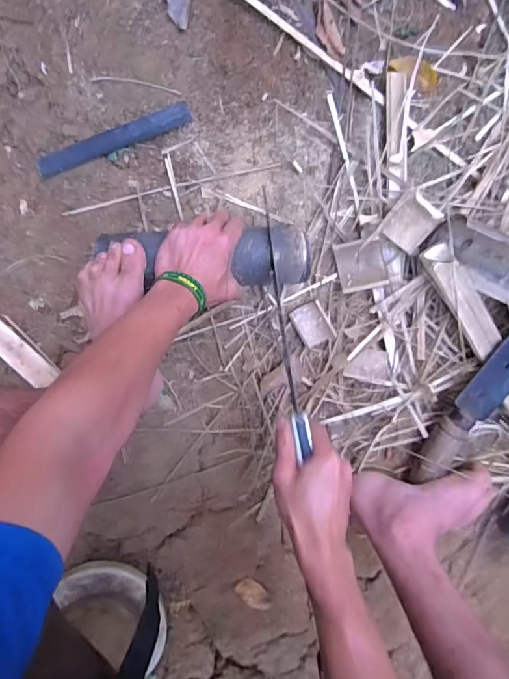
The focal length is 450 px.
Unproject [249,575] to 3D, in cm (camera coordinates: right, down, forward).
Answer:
(-1.1, 35.2, 74.7)

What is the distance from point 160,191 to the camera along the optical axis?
58.5 centimetres

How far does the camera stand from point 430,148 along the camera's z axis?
0.60m

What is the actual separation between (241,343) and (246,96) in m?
0.34

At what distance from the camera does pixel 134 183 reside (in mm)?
573

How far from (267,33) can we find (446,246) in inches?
14.34

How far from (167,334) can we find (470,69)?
1.767ft

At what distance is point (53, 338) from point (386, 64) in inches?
23.36

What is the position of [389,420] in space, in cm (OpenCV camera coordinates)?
(19.5, 11.2, 70.2)

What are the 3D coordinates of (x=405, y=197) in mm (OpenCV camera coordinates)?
(195, -188, 578)

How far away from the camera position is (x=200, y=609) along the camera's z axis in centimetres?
75.0

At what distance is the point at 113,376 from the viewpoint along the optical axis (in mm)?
359

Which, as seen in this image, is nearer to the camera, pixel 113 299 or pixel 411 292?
pixel 113 299

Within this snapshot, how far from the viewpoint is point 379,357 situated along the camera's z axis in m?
0.67

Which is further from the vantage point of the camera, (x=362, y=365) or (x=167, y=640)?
(x=167, y=640)

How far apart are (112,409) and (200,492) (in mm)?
402

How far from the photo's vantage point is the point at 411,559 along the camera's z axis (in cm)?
61.7

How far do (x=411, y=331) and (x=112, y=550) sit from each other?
1.783 feet

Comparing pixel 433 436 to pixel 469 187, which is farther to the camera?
pixel 433 436

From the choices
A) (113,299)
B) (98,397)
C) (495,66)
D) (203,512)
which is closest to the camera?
(98,397)

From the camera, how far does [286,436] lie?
20.50 inches

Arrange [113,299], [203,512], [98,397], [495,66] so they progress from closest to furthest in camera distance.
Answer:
[98,397] < [113,299] < [495,66] < [203,512]

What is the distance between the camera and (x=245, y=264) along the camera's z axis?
0.55m
